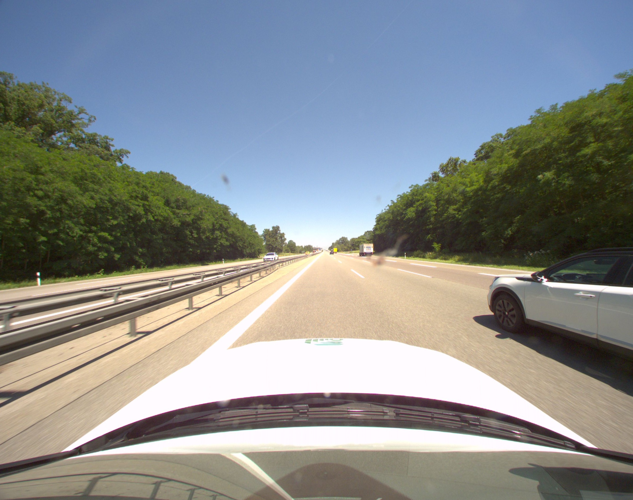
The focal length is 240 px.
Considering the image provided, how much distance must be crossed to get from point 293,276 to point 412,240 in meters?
46.9

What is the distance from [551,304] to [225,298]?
26.2 feet

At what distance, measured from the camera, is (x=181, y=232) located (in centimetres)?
4501

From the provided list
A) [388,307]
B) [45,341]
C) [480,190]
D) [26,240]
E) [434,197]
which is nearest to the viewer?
[45,341]

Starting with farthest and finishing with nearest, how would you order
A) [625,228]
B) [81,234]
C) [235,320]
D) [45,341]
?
[81,234], [625,228], [235,320], [45,341]

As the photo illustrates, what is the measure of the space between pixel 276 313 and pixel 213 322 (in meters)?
1.43

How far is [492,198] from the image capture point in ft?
91.2

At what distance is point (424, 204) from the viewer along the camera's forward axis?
45997 millimetres

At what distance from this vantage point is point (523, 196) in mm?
23484

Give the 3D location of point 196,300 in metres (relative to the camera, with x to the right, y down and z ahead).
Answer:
(-4.09, 1.69, 7.80)

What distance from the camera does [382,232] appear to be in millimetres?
77165

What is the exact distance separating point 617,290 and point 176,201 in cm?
4704

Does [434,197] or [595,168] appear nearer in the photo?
[595,168]

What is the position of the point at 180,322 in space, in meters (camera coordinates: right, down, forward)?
(-3.10, 1.61, 5.24)

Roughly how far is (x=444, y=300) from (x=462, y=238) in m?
32.7

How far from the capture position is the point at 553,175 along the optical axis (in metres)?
18.6

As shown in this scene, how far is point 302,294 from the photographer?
8370 millimetres

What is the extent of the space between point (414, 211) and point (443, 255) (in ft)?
53.5

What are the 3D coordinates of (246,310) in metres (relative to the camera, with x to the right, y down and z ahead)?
(-1.93, 1.60, 6.17)

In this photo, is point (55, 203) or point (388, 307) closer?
point (388, 307)

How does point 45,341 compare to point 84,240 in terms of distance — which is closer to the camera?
point 45,341

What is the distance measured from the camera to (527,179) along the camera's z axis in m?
22.2

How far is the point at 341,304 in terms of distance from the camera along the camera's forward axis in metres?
6.80
